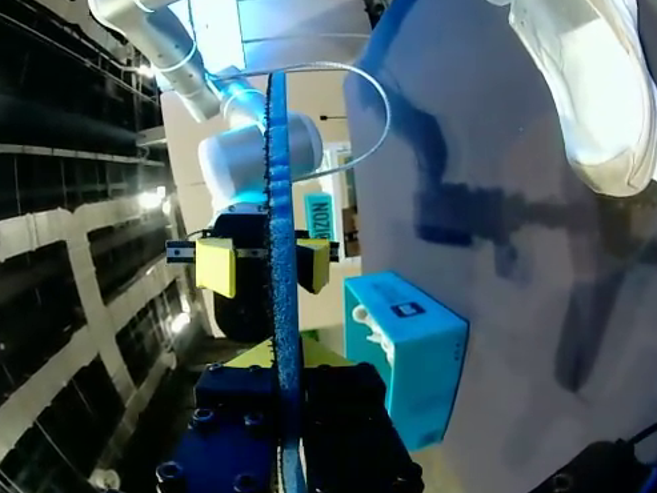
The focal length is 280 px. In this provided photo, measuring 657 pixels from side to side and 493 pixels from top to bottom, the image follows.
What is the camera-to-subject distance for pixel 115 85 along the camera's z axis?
13.903ft

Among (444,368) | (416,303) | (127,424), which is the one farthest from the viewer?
(127,424)

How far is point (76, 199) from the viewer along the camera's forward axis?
360.4 cm

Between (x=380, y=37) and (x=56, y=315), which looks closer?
(x=380, y=37)

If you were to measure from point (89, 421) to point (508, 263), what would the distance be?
6.147 meters

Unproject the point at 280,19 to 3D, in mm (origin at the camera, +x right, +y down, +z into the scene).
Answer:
(-328, -1850, 1727)

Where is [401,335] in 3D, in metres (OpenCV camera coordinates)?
(0.117, 0.138, 0.417)

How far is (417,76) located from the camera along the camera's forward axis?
45.2 centimetres

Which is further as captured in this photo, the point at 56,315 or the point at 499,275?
the point at 56,315

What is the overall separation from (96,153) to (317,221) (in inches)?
207.59

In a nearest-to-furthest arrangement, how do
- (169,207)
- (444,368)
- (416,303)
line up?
(444,368) → (416,303) → (169,207)

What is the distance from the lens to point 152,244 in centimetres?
602.2

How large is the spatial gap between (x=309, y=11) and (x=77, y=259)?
5310mm

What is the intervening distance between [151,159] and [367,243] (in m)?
7.110

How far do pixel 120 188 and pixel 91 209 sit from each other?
104.8 centimetres

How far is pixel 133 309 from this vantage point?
507.5cm

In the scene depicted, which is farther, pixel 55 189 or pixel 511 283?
pixel 55 189

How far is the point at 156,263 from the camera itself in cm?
612.9

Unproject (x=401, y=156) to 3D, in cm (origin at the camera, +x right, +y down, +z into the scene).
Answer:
(17.1, -20.0, 60.4)

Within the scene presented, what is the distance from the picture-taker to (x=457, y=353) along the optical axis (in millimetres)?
424

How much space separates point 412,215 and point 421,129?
0.188 metres

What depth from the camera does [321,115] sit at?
1986 mm

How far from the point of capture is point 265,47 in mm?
1732
